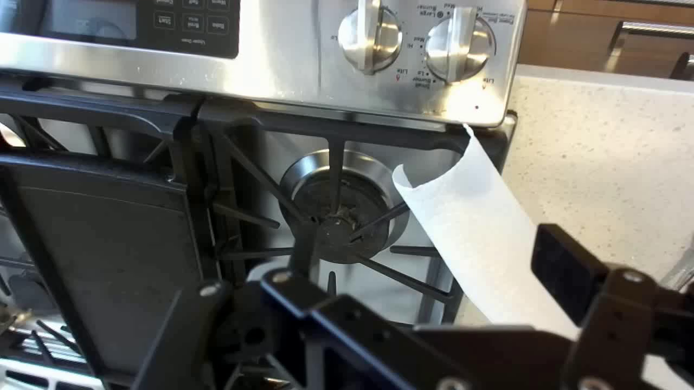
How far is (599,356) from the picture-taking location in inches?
3.00

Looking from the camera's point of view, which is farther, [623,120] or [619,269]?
[623,120]

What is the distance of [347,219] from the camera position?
43.4 cm

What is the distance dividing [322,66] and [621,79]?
9.83 inches

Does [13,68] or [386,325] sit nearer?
[386,325]

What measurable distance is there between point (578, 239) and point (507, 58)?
0.712 ft

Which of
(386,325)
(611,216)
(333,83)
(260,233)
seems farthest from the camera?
(260,233)

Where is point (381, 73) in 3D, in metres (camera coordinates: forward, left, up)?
(0.332, -0.026, 0.103)

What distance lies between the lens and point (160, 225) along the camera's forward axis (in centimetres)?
41.9

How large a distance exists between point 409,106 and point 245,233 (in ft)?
0.855

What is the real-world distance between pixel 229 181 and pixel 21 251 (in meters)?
0.346

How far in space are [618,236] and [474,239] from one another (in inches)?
7.39

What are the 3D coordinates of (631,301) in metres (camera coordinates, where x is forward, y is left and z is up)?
(0.097, -0.069, -0.026)

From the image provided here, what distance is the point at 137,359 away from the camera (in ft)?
1.933

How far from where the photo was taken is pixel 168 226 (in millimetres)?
418

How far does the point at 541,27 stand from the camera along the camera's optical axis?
1.228ft

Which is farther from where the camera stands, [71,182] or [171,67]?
[71,182]

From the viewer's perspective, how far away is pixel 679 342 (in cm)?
11.2

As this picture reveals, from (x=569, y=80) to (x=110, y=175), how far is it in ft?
1.384

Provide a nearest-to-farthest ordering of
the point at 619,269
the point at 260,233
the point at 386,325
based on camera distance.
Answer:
the point at 386,325, the point at 619,269, the point at 260,233

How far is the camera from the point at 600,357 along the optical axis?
0.250 feet

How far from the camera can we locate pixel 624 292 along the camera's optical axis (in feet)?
0.353

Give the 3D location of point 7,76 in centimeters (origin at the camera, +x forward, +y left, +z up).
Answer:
(37.8, 32.6, 11.5)
